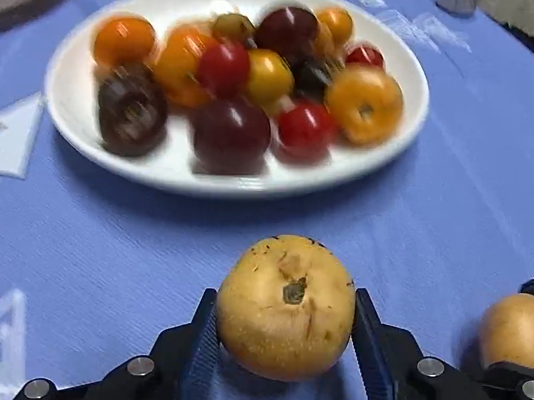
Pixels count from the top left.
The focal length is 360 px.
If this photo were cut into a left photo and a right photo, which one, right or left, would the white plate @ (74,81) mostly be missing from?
right
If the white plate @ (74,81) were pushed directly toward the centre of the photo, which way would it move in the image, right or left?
right
